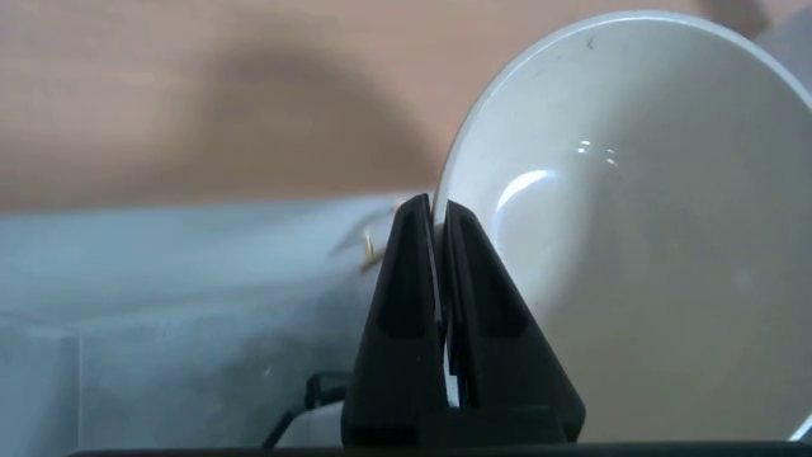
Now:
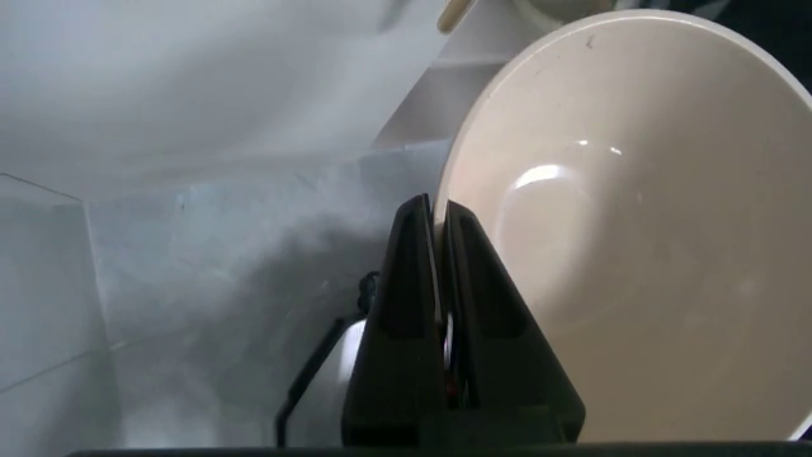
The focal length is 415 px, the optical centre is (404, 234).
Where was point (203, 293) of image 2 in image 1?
[170, 389]
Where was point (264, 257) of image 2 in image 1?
[226, 357]
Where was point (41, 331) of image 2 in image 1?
[36, 427]
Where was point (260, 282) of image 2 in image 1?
[221, 379]
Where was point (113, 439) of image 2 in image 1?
out of view
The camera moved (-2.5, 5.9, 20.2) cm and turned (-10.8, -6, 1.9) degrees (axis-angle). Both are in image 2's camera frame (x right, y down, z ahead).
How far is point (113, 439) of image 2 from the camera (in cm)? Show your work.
In image 1: out of view, so can't triangulate
Estimated depth: about 61.7 cm
